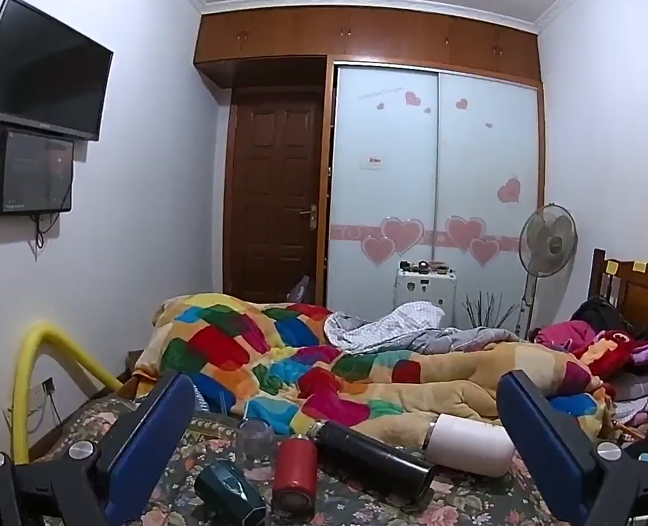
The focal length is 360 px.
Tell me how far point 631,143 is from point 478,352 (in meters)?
1.357

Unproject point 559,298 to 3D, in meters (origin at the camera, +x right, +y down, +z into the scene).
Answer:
(1.499, 0.224, 1.963)

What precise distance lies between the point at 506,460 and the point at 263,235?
281.4 centimetres

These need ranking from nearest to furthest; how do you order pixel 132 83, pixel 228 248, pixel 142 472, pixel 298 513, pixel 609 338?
1. pixel 142 472
2. pixel 298 513
3. pixel 609 338
4. pixel 132 83
5. pixel 228 248

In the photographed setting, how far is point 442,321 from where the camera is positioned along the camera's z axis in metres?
1.324

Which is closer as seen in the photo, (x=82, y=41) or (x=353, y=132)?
(x=82, y=41)

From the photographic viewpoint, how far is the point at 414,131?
226.7 centimetres

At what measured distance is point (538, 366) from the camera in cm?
79.7

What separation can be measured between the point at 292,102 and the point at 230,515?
3069mm

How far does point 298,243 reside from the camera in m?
3.046

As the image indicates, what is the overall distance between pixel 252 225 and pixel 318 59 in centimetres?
148.2

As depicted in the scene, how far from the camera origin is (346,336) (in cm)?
125.1

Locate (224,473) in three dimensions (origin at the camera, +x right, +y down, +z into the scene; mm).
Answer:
(-132, 270, 399)

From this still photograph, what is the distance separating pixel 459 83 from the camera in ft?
7.158

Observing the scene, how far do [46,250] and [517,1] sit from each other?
3.047 metres

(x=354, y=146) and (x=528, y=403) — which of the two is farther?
(x=354, y=146)

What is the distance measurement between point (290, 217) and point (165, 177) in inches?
45.56

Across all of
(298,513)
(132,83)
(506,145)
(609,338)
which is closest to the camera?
(298,513)

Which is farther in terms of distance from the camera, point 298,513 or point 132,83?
point 132,83

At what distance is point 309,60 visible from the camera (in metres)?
2.292

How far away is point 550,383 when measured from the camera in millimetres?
776

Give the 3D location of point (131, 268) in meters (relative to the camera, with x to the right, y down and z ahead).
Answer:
(-1.093, 0.028, 1.851)

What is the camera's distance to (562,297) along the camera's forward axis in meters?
1.925
